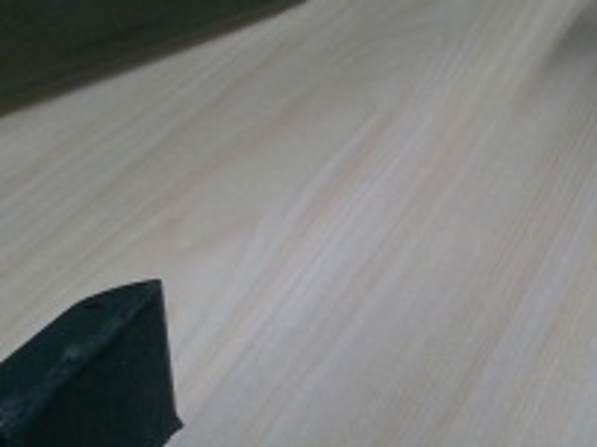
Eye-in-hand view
is the camera less than 10 cm away from pixel (113,169)
No

Determine whether pixel (113,186) is positioned at a distance of less than 15 cm from the camera.
No

How far away from the viewer does pixel (98,230) sit?
21.8 cm

Distance from camera to pixel (183,145) minus distance to pixel (110,366): what is it?
16.4 cm

Find the depth of pixel (277,360).
17.5 cm

